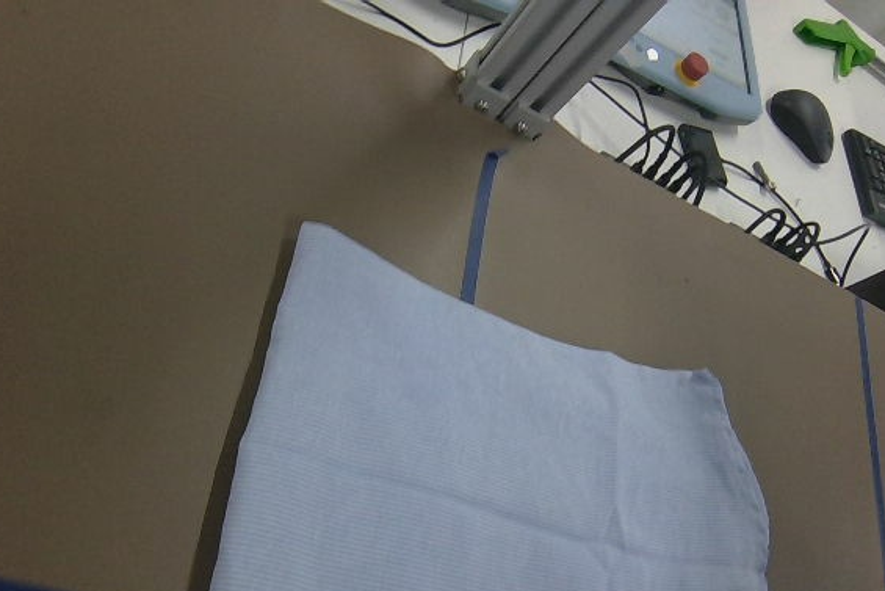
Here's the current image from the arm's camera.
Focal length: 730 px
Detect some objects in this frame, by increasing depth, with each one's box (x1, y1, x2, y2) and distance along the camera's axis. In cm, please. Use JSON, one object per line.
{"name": "black computer mouse", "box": [768, 89, 835, 163], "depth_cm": 92.0}
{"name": "green clamp", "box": [794, 19, 876, 77], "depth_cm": 108.4}

